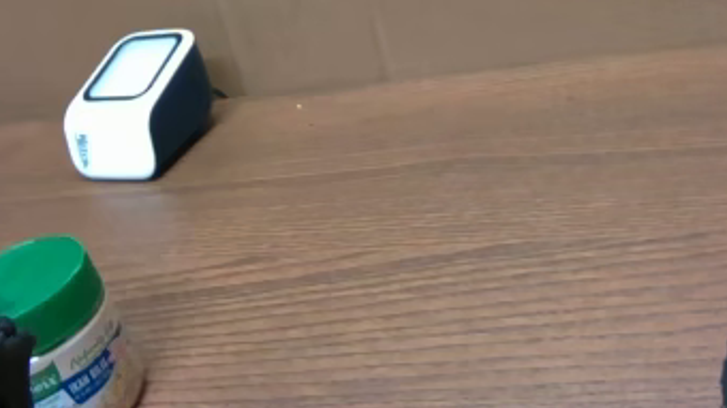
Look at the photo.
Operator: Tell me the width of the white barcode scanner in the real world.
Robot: 4.6 inches.
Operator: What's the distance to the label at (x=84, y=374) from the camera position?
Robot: 12.5 inches.
